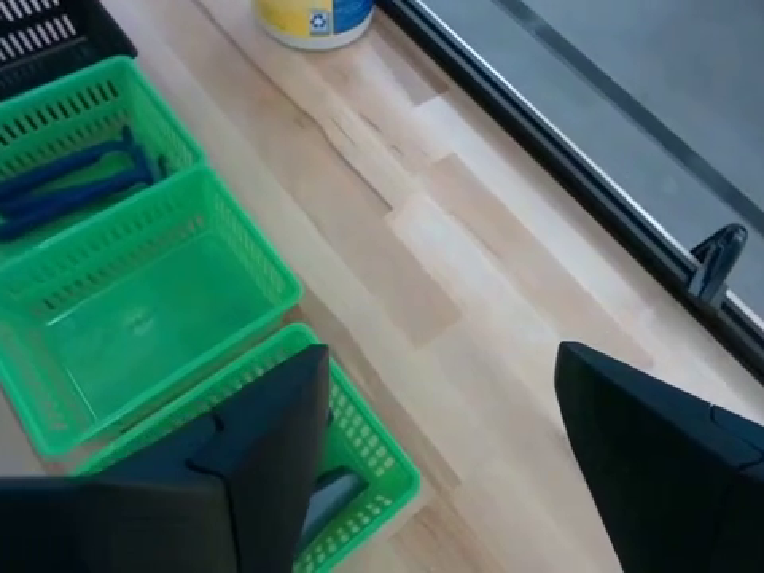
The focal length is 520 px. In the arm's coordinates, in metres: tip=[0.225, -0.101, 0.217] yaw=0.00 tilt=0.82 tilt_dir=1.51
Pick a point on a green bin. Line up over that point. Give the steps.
Green bin: pixel (115, 315)
Going straight down, the gripper lands at: (403, 473)
Error right in the image ≈ -0.182 m
Error up in the image ≈ 0.097 m
Image right, in the arm's axes = (cos(yaw), sin(yaw)) = (cos(0.00), sin(0.00)) = (1.000, 0.000)
Image up, in the arm's axes = (-sin(yaw), cos(yaw)) = (0.000, 1.000)
Move = error right × image right + error up × image up = -0.182 × (1.000, 0.000) + 0.097 × (0.000, 1.000) = (-0.182, 0.097) m
Target = tip + move = (0.225, -0.101) + (-0.182, 0.097) = (0.043, -0.004) m
Distance to move = √((-0.182)² + 0.097²) = 0.206 m
Already lined up (within 0.02 m)? 0.206 ≥ 0.02, so no
